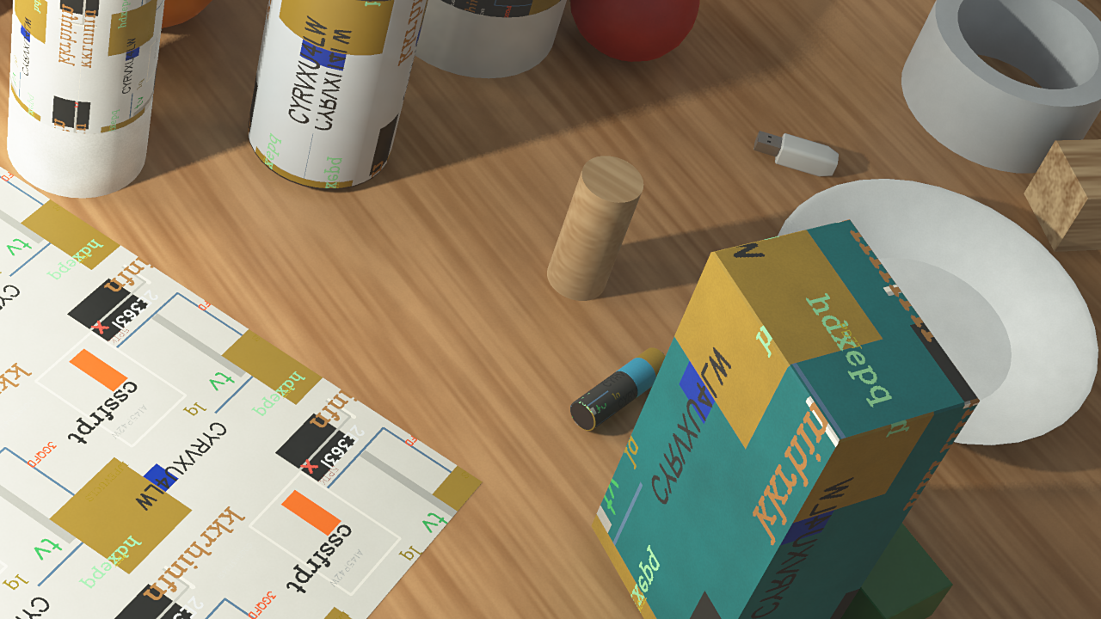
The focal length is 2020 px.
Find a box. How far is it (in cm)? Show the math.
Position in the image: (781, 435)
Opposite edges: (661, 364), (903, 519)
Size in the image = sqrt((903 - 661)^2 + (519 - 364)^2) = 287 px
Physical size: about 10.4 cm
Depth = focal length * physical size / size in the image = 2020 * 10.4 / 287 = 73.2 cm
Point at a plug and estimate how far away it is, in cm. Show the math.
Position in the image: (798, 153)
Opposite edges: (756, 141), (836, 165)
Size in the image = sqrt((836 - 756)^2 + (165 - 141)^2) = 84 px
Physical size: about 4.1 cm
Depth = focal length * physical size / size in the image = 2020 * 4.1 / 84 = 98.6 cm
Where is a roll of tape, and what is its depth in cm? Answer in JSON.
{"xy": [996, 102], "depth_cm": 100.0}
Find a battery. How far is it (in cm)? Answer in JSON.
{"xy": [617, 389], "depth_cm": 85.8}
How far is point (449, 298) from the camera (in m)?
0.89
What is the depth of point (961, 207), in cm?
97.4
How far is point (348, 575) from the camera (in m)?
0.78
